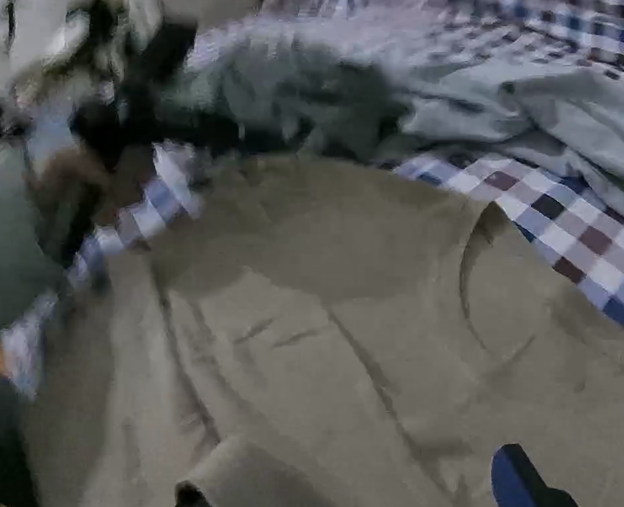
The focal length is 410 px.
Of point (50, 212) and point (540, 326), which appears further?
point (50, 212)

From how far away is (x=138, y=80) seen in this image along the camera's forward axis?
27.5 centimetres

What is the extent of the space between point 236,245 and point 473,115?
0.25 meters

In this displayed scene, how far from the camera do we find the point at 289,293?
298mm

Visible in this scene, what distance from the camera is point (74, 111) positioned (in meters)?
0.26

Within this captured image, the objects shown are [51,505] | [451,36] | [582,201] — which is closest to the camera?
[51,505]

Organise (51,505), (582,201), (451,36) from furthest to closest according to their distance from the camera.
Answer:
(451,36) > (582,201) > (51,505)

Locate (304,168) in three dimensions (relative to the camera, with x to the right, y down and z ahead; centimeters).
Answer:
(-0.8, -7.8, 37.2)

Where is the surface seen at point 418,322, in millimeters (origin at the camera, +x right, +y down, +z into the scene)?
(72, 46, 266)

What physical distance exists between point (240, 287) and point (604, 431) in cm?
27.6

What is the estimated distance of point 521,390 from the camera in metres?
0.22

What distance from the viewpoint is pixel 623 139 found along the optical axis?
12.06 inches

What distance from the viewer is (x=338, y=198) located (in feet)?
1.16

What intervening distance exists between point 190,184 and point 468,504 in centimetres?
38.3

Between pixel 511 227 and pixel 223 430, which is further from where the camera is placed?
pixel 511 227

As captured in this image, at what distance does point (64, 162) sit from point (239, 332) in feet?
0.65

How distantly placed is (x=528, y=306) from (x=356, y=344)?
0.12 m

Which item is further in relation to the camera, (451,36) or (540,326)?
(451,36)

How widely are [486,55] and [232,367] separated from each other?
23.24 inches

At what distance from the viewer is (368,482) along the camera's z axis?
196 mm

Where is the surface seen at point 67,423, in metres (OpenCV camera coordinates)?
(-0.210, 0.124, 0.274)

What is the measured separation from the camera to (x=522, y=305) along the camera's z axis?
25.5cm

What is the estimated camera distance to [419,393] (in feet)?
0.76
